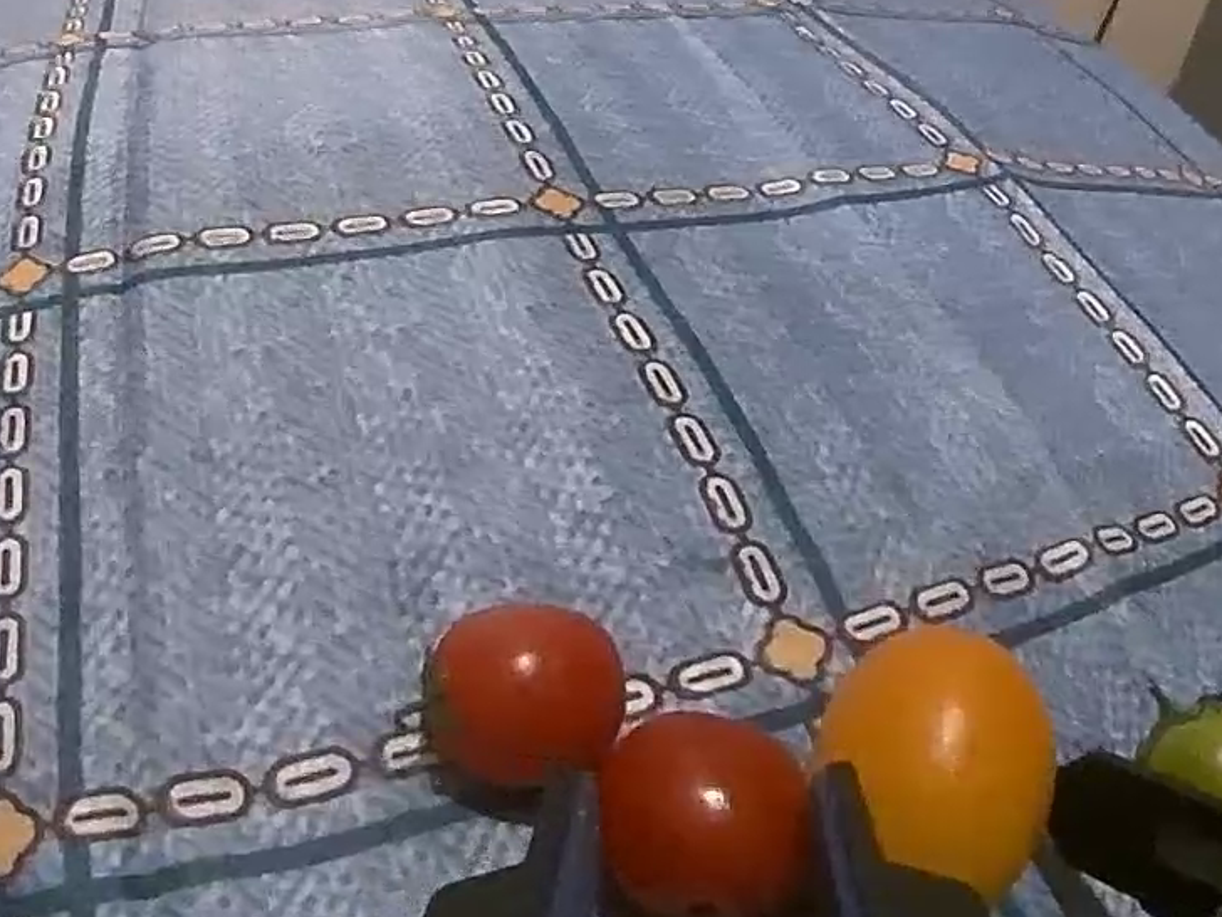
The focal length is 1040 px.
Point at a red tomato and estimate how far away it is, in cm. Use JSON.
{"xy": [524, 686], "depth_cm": 13.1}
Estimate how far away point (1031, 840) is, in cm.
13.1
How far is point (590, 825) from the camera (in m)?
0.114
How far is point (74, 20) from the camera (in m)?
0.265
